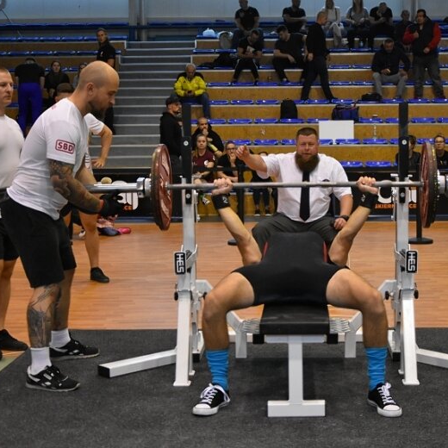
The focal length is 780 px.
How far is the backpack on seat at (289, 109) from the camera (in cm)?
1342.2
